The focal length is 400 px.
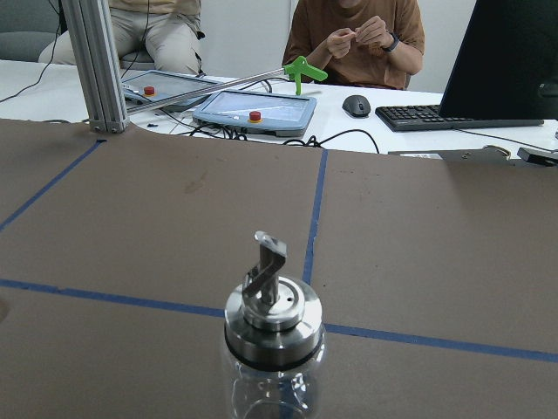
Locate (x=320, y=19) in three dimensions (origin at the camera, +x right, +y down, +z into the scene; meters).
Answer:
(0.152, -0.711, 1.521)

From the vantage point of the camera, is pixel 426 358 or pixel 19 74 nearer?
pixel 426 358

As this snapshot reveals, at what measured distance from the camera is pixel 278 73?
1189 millimetres

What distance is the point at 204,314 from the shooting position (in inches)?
16.24

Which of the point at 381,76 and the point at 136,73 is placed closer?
the point at 136,73

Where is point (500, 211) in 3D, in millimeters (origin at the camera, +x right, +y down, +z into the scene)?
(318, 5, 583)

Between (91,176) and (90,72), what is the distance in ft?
0.63

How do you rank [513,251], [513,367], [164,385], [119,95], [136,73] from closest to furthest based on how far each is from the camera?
[164,385]
[513,367]
[513,251]
[119,95]
[136,73]

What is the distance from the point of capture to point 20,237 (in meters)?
0.50

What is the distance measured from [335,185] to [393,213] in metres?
0.10

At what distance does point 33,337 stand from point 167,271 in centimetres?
14.2

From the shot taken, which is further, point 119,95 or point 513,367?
point 119,95

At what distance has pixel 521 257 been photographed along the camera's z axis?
1.644 ft

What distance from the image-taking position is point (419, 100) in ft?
4.09

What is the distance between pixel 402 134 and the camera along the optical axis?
1040 millimetres

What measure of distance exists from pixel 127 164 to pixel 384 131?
0.66 m

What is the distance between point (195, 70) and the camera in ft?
4.84

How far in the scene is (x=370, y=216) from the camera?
0.56 metres

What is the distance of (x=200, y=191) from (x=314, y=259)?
215mm

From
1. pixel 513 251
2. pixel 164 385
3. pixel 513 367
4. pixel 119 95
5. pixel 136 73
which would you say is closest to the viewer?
pixel 164 385

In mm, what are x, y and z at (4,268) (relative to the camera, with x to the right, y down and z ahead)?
(-313, 68, 456)

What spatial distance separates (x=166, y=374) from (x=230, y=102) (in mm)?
869

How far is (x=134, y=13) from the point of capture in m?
1.61
